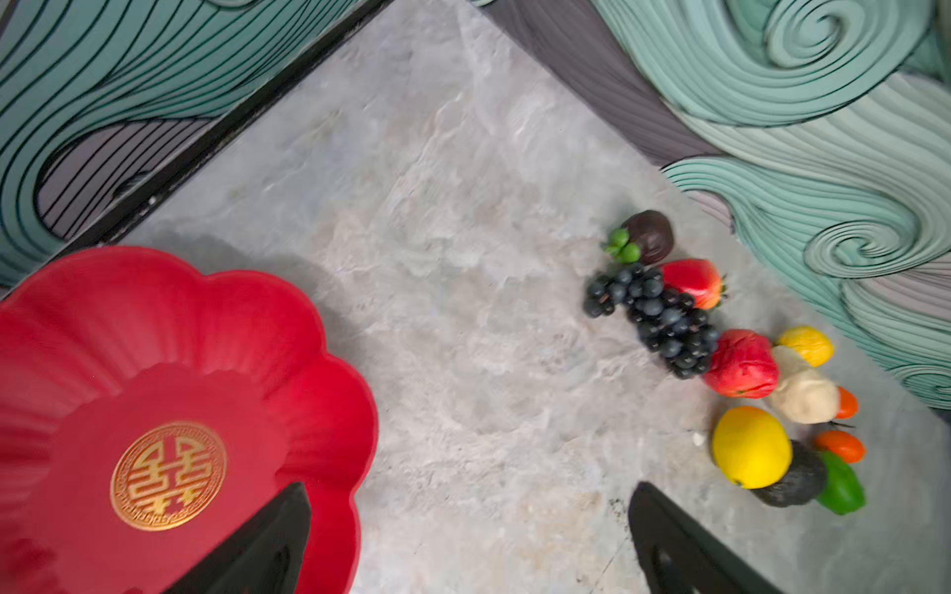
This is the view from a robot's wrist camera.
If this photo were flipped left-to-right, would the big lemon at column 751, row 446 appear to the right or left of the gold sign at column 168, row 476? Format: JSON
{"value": "left"}

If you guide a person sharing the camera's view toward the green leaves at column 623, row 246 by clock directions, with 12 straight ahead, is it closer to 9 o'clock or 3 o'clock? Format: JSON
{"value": "3 o'clock"}

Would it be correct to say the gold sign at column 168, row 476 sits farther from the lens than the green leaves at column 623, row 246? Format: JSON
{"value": "no"}

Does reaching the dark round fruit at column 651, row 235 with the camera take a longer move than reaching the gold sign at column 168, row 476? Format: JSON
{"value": "yes"}

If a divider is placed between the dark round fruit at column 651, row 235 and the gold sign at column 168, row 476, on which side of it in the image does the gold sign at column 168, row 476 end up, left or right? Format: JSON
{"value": "left"}

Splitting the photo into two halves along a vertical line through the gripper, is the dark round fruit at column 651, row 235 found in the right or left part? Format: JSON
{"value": "right"}

